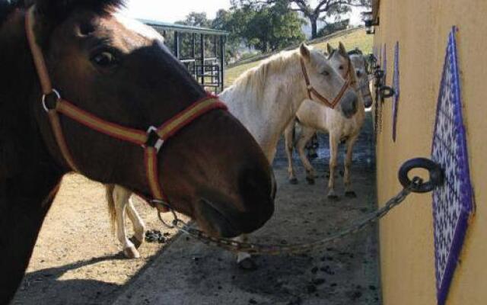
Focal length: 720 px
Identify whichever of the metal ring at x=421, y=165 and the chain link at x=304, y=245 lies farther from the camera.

the chain link

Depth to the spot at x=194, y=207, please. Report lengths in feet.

6.4ft

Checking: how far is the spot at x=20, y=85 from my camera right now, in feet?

6.7ft

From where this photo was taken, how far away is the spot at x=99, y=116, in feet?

6.5ft

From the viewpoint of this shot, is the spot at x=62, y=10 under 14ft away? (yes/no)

yes

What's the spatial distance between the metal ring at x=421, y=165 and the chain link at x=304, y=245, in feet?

1.5ft

